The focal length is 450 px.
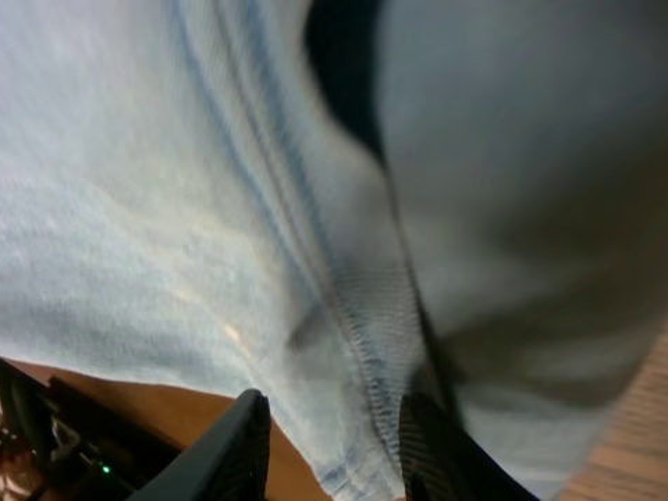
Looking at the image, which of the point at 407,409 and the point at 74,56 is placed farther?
the point at 407,409

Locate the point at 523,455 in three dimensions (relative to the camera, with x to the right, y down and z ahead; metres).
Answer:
(0.043, 0.047, 0.102)

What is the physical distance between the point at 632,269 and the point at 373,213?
1.55 inches

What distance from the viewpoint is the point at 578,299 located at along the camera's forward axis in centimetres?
7.1

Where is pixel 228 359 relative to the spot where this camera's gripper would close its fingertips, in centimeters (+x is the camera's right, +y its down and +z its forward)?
(-3.0, -0.3, 3.6)

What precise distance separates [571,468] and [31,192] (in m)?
0.143

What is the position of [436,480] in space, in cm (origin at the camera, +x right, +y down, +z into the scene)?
(1.6, 3.5, 6.8)

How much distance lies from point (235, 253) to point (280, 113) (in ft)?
0.121

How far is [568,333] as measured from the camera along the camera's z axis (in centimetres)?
7.6

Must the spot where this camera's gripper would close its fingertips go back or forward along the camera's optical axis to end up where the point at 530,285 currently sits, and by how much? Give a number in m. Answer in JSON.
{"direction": "back", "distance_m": 0.023}

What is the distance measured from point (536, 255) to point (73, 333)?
0.134 metres

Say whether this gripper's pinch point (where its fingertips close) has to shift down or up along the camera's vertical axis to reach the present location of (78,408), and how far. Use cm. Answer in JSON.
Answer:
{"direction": "down", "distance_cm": 11.2}

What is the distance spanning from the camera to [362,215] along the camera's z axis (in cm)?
7.3

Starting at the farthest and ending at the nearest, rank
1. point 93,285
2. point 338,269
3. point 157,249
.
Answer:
point 93,285
point 157,249
point 338,269

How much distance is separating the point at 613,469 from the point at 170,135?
0.120 meters

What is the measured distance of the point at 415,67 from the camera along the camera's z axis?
2.13 inches

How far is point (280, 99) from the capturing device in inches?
2.43

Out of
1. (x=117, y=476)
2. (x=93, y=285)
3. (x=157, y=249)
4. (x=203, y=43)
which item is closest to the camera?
(x=203, y=43)

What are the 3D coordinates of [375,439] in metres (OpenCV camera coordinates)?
(0.010, 0.047, 0.112)

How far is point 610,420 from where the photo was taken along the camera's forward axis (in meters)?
0.094

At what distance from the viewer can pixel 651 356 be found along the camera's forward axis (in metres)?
0.081

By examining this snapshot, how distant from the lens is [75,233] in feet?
0.367

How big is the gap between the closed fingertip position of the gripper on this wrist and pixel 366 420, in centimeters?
1.7

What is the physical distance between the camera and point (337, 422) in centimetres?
11.4

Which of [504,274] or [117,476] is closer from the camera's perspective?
[504,274]

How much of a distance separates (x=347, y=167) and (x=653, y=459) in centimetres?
9.3

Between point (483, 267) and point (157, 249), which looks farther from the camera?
point (157, 249)
